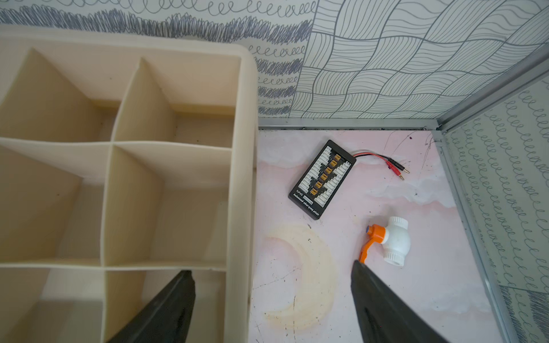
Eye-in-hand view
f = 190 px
Relative to where the hand is now, is the orange handle at column 377, row 233 left or right?
right
How far forward along the gripper's axis does the orange handle at column 377, row 233 sit relative to the gripper's fingertips in centimetres? Just the number.
19.4
How far does the black connector board at column 322, row 179 lie from the point of view of this shot in centimetres? Just the number.
37.1
left or right of the gripper, the black connector board at column 322, row 179?
right
